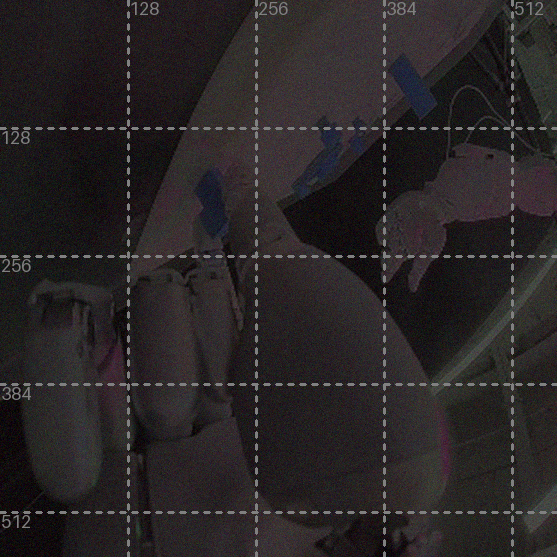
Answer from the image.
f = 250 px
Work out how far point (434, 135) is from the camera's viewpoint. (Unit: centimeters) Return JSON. {"value_cm": 68.8}
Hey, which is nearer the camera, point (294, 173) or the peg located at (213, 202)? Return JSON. {"value": "peg located at (213, 202)"}
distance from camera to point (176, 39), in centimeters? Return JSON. {"value_cm": 5.2}
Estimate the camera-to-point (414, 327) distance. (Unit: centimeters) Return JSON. {"value_cm": 111.9}
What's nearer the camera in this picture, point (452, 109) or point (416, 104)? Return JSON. {"value": "point (416, 104)"}
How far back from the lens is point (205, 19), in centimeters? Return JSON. {"value_cm": 5.3}
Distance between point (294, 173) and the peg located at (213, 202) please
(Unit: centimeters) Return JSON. {"value_cm": 17.8}
